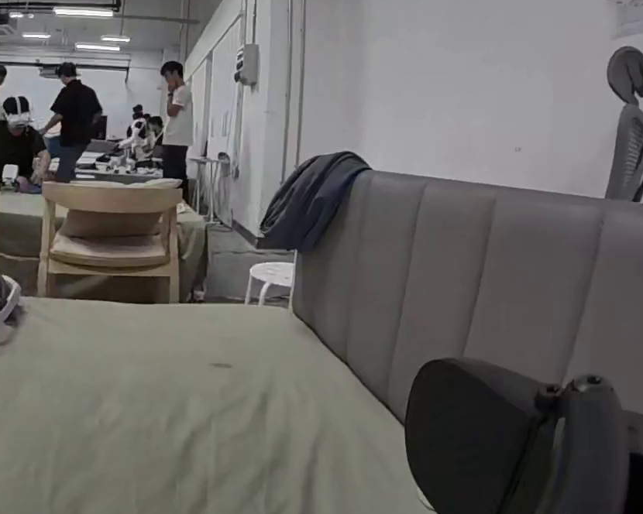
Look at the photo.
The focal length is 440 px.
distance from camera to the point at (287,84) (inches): 143.8
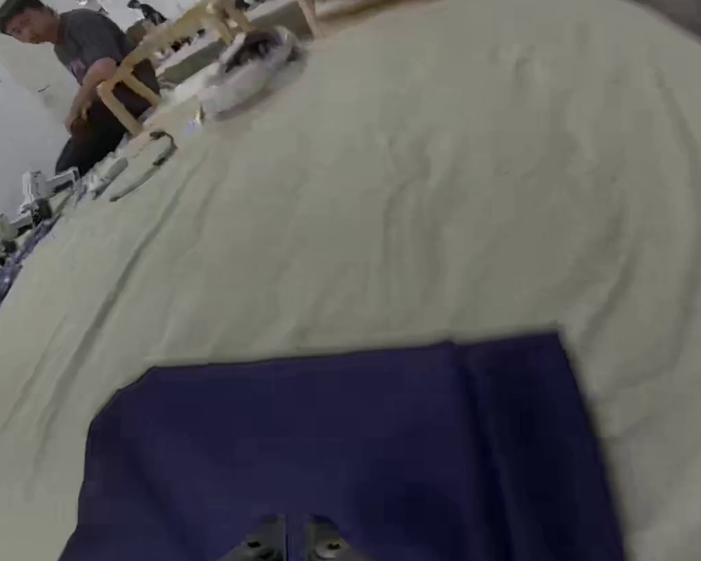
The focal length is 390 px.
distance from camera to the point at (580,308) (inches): 7.8
